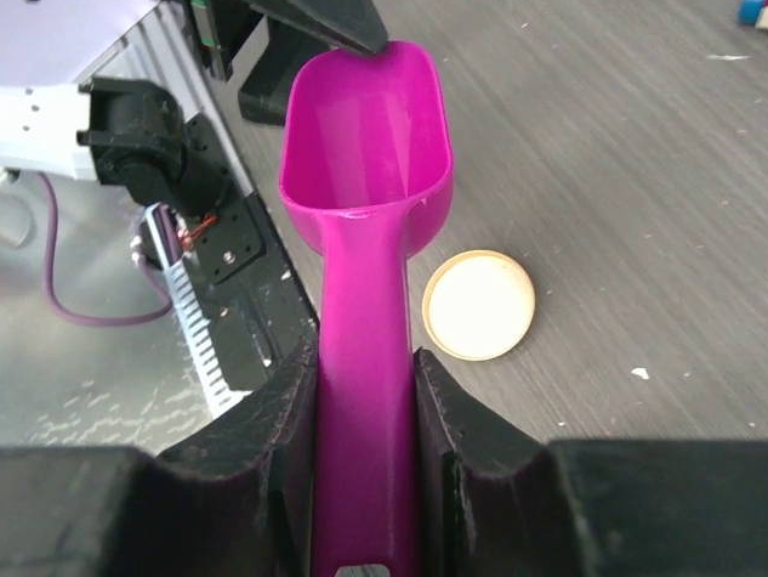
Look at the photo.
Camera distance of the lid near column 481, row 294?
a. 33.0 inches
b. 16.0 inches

b

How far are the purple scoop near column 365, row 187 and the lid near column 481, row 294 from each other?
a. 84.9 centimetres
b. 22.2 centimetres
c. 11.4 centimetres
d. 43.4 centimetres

b

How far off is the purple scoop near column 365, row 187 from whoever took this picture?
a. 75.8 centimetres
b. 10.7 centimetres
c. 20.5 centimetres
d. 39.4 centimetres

c

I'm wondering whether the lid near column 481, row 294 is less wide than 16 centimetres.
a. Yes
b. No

a

